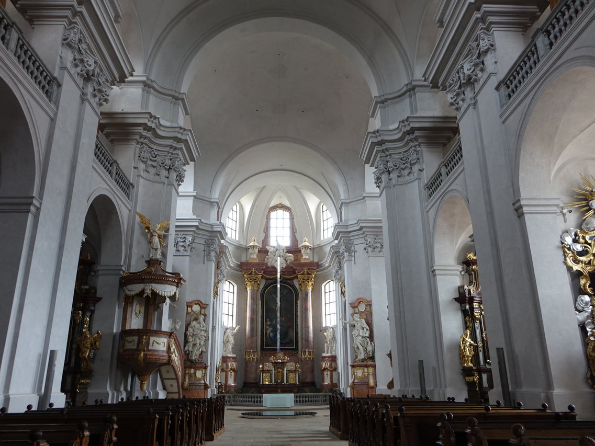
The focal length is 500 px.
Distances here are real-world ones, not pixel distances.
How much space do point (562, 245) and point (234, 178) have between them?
55.7 feet

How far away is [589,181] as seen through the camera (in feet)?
24.8

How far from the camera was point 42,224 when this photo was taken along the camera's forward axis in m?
6.90

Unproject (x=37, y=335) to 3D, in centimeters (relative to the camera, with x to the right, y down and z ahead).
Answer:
(-348, 151, 672)

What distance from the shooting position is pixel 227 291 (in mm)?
26599

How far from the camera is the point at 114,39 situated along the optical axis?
350 inches

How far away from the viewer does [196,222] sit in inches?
721

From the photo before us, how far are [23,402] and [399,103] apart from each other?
10.6m

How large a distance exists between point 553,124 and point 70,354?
9.64 m

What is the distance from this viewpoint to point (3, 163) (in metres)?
6.85

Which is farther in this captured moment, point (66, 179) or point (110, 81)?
point (110, 81)

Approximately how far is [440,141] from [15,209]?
917cm

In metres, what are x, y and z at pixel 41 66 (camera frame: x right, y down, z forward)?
(-3.63, -2.22, 7.10)

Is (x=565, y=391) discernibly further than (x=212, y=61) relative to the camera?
No

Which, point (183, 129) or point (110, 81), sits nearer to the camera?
point (110, 81)

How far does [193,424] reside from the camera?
22.5ft

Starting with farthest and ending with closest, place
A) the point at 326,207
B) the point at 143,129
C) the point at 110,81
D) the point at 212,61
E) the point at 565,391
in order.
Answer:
1. the point at 326,207
2. the point at 212,61
3. the point at 143,129
4. the point at 110,81
5. the point at 565,391

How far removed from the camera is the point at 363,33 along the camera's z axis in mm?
13690

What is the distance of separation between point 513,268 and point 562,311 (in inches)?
34.8

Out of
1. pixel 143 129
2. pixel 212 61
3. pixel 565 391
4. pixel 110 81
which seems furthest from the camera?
pixel 212 61

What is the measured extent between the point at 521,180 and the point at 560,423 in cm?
389

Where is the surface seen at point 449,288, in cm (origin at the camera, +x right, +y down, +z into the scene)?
(332, 142, 1100)

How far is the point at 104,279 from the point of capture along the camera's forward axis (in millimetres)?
10667
